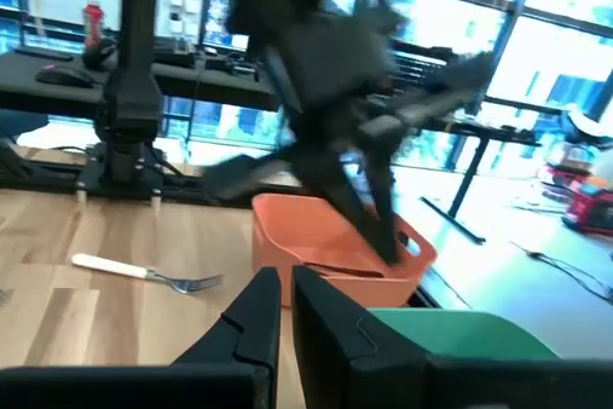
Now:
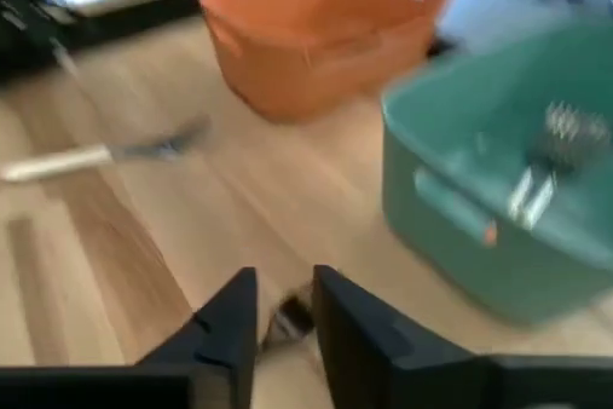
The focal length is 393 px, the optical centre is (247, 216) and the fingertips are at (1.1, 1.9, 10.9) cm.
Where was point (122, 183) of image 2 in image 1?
[142, 295]
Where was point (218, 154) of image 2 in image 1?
[216, 305]
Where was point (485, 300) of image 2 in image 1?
out of view
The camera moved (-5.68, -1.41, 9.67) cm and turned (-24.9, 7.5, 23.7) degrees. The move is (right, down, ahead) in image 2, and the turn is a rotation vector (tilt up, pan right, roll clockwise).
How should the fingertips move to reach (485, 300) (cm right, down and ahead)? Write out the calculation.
In image 1: out of view, so can't triangulate
Depth ≈ 20.6 cm
Right of the camera ≈ 12.6 cm
Down from the camera ≈ 4.5 cm
Offset = (right, down, depth) - fingertips = (12.6, 4.5, 20.6) - (1.1, 1.9, 10.9) = (11.5, 2.6, 9.7) cm
Between the fingers? no
